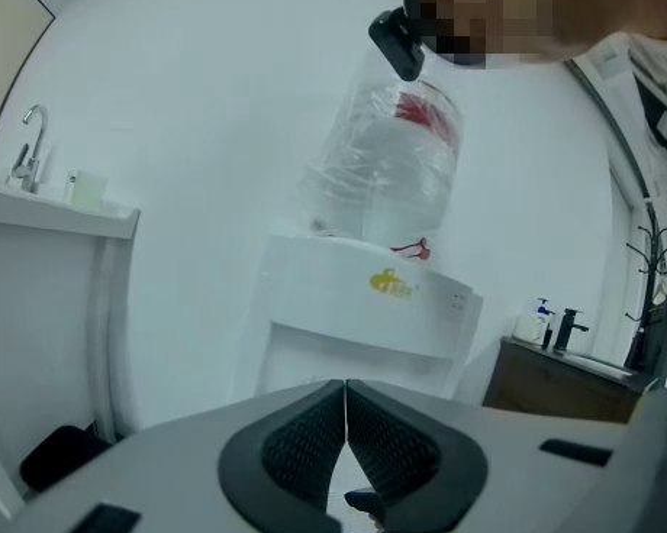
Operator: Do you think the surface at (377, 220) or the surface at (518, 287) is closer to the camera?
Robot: surface at (377, 220)
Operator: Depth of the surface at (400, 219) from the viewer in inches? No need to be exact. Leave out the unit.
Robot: 12
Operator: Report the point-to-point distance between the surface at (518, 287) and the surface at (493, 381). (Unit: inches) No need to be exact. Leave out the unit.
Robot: 14
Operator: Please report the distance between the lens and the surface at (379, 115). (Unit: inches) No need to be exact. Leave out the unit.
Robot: 11
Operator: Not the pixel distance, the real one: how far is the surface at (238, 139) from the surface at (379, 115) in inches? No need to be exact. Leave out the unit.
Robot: 15
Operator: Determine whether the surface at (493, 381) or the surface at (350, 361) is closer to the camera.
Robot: surface at (350, 361)
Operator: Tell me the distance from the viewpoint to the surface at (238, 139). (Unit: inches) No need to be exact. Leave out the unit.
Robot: 19
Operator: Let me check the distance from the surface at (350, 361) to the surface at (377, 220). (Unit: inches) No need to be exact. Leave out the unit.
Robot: 7
